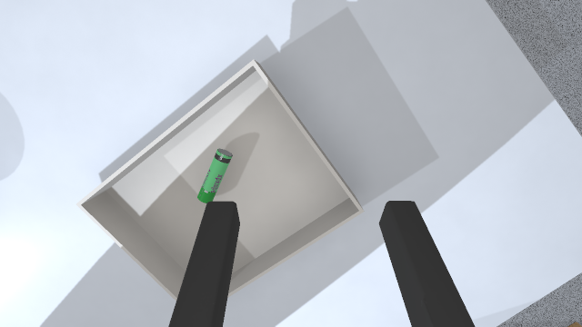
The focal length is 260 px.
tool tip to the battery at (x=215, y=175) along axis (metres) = 0.09
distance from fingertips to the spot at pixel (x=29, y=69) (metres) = 0.27
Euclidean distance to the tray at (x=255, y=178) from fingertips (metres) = 0.13
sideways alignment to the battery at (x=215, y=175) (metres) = 0.07 left
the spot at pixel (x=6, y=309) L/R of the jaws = left
